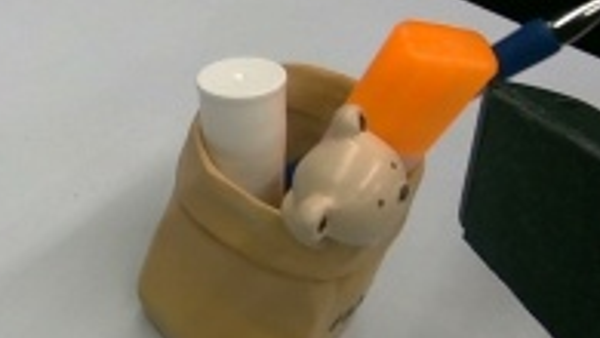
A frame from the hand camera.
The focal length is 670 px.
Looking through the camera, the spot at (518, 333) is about 27.9 centimetres away.
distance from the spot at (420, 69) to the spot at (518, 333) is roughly 15.2 centimetres
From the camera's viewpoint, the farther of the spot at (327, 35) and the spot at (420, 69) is the spot at (327, 35).
